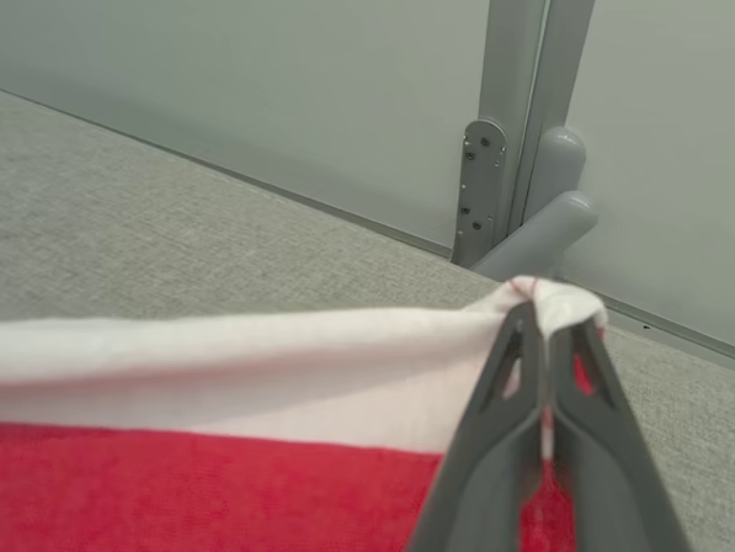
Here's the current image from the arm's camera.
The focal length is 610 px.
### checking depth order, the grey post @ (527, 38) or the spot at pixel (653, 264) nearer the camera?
The grey post @ (527, 38).

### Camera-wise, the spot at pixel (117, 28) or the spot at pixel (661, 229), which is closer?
The spot at pixel (661, 229).

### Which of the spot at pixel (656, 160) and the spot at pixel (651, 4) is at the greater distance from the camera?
The spot at pixel (656, 160).

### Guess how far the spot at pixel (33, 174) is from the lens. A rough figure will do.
About 246 millimetres.

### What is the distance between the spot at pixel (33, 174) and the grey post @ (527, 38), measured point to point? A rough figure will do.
About 314 millimetres.

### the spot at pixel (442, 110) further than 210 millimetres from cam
Yes.

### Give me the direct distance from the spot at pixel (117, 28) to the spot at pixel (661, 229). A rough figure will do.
About 509 millimetres.

